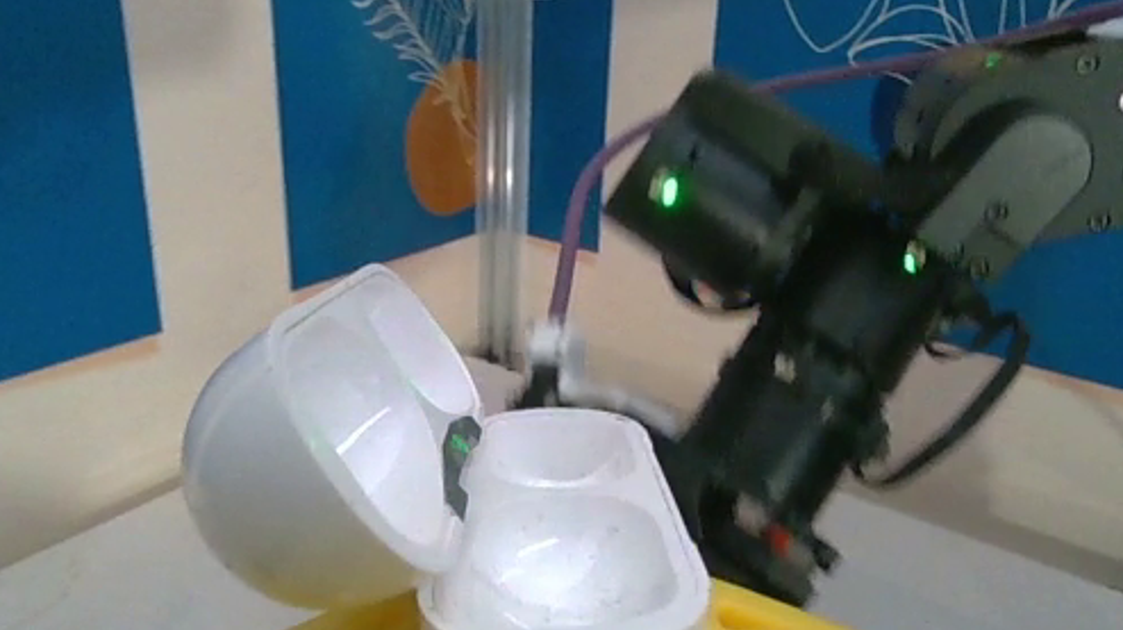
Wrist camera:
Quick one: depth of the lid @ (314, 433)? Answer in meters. 0.062 m.
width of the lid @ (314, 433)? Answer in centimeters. Something like 2.2 cm.
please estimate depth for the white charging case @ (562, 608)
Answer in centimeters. It's roughly 6.2 cm from the lens.
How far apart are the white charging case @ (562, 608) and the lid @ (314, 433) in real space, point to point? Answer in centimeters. 2.1 cm
